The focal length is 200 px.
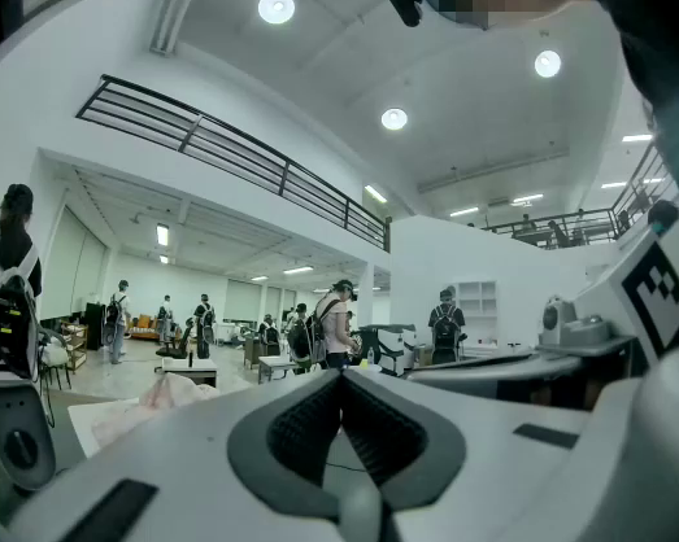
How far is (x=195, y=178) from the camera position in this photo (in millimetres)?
1879

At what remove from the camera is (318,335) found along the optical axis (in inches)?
65.33

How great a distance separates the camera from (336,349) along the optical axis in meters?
1.672

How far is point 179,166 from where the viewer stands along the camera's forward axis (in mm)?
1735

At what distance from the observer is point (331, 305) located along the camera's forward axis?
69.34 inches
